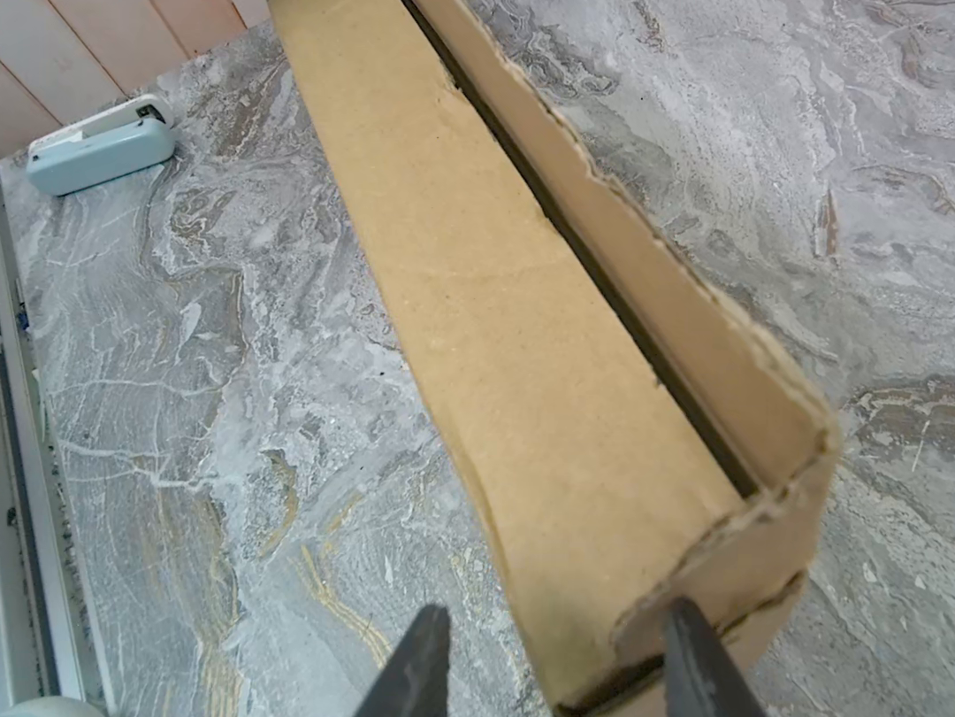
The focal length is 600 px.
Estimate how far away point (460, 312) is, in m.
0.164
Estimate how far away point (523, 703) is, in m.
0.243
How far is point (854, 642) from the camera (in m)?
0.239
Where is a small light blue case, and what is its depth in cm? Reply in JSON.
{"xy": [115, 142], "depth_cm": 45.4}
